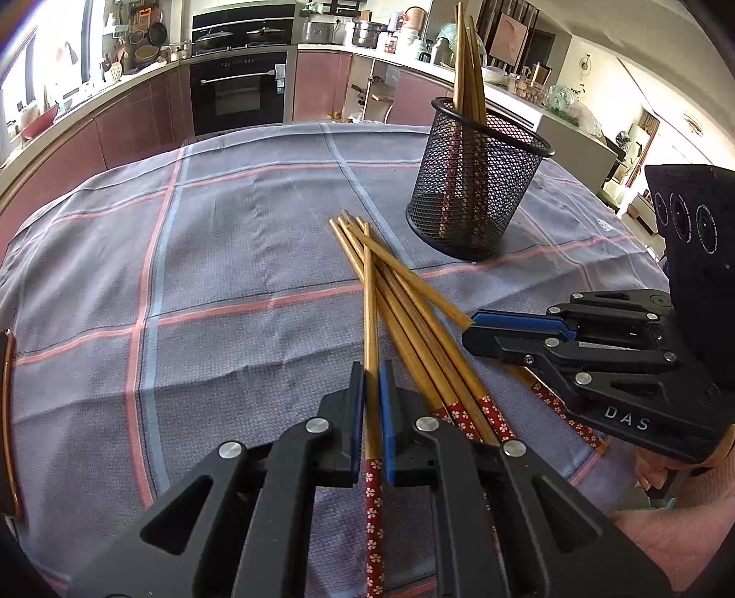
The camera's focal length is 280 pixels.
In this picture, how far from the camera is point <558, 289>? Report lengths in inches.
7.5 inches.
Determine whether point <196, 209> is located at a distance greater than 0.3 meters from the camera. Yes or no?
No.
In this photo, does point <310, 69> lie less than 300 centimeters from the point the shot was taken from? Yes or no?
Yes.
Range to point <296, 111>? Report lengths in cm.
188.4 centimeters.
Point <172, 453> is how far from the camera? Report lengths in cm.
8.8 centimeters.
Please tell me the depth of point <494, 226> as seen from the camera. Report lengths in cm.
18.3 centimeters.
